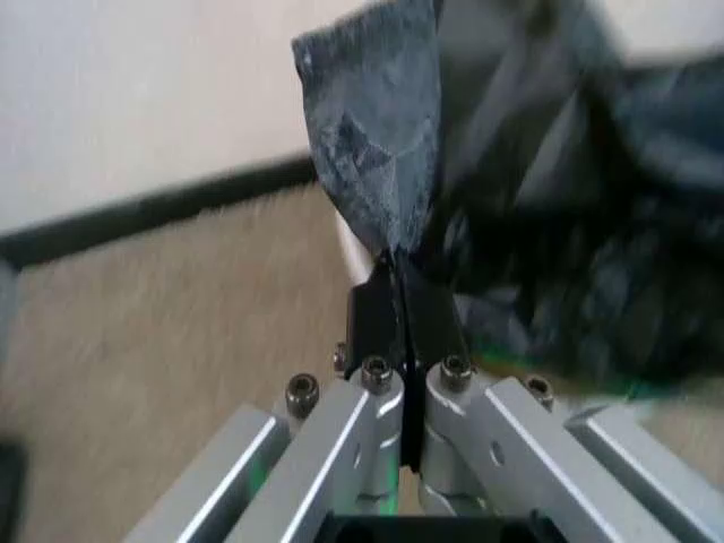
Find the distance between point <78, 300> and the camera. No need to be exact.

50 cm.

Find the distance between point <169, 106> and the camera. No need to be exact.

45 cm.

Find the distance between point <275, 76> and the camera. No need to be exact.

47 cm.

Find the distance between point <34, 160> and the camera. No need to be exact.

44 cm.

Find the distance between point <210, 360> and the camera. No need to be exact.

47 cm.

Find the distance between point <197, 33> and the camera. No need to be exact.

41 cm.

